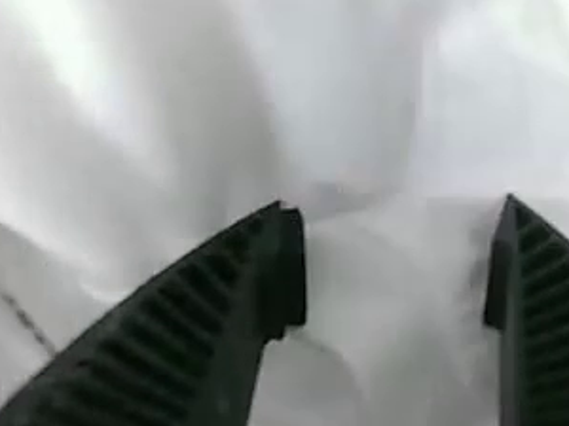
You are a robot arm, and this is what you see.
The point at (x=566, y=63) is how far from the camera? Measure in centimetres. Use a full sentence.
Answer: From where the picture was taken, the point at (x=566, y=63) is about 12.5 cm away.
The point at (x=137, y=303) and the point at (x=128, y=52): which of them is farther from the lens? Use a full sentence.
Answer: Checking the point at (x=137, y=303) against the point at (x=128, y=52), the farther from the camera turns out to be the point at (x=128, y=52).
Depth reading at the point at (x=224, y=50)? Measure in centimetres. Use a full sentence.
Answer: The camera sees the point at (x=224, y=50) at a depth of 13.3 cm.
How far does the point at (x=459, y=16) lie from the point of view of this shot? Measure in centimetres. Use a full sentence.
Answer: The camera is separated from the point at (x=459, y=16) by 12.6 cm.
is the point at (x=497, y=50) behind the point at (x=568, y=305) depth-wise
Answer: Yes.
